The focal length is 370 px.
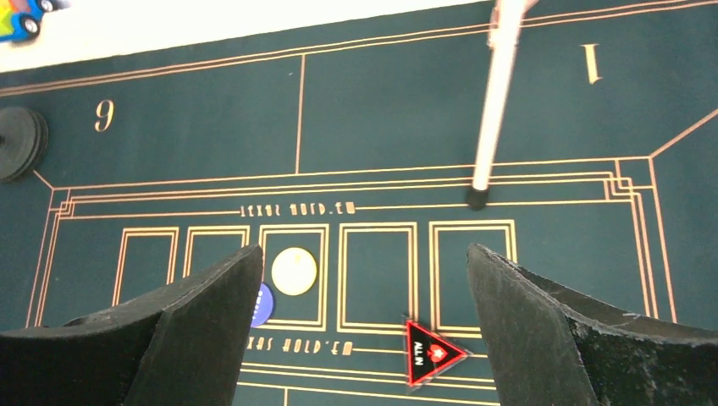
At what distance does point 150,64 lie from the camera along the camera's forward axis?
48.8cm

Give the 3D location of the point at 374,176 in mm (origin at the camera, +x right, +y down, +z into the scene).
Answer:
(9, -33, 386)

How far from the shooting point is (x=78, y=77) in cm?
51.3

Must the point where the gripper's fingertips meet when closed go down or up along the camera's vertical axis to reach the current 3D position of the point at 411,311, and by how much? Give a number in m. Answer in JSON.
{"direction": "down", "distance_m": 0.073}

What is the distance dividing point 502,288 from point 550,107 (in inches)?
12.30

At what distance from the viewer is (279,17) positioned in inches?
17.95

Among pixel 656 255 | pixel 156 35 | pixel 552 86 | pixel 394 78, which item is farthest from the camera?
pixel 156 35

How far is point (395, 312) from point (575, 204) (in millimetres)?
195

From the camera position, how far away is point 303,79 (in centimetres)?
42.9

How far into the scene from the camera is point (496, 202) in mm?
353

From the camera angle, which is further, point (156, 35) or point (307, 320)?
point (156, 35)

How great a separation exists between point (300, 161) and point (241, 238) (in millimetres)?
107

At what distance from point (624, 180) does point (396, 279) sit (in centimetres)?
22.8

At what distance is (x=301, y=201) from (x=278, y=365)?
0.555ft

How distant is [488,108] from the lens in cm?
27.3

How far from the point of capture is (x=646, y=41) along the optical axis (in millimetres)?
353

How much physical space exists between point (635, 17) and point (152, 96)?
0.559 m

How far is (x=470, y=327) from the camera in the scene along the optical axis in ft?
1.103

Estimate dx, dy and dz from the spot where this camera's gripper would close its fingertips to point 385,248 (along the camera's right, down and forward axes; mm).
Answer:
(22, 14, 220)

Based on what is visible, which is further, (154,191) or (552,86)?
(154,191)

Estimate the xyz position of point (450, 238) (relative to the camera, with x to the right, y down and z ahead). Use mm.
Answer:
(81, 29, 356)

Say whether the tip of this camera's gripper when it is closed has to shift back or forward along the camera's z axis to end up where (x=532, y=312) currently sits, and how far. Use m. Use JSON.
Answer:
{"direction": "back", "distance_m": 0.058}

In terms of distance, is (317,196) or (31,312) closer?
(317,196)

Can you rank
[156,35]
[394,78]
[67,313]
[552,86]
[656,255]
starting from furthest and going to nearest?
[156,35], [67,313], [394,78], [552,86], [656,255]

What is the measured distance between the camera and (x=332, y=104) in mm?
414

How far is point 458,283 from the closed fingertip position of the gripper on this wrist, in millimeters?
221

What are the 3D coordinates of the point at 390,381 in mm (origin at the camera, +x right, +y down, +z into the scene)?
(23, 162, 342)
